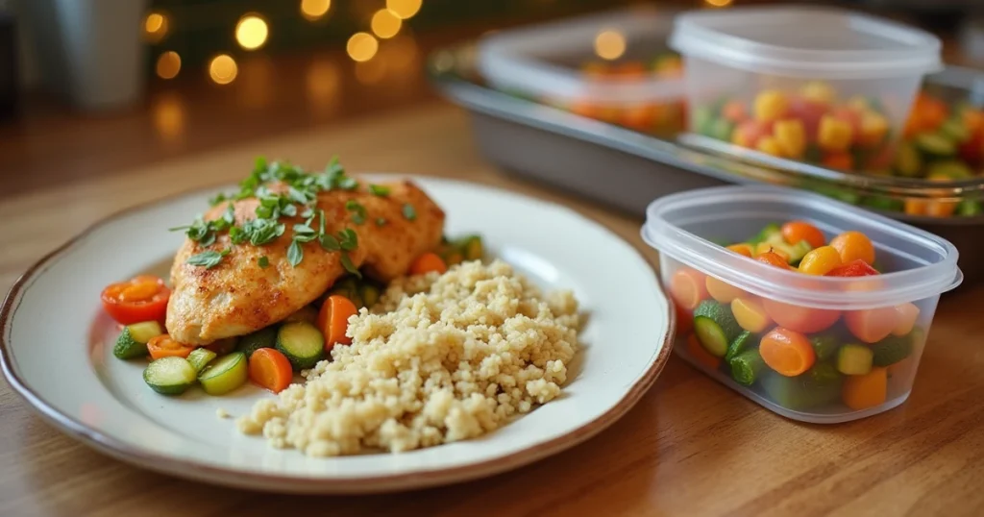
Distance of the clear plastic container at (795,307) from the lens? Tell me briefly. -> Estimated at 520 millimetres.
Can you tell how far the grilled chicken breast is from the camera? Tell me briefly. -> 561 millimetres or so.
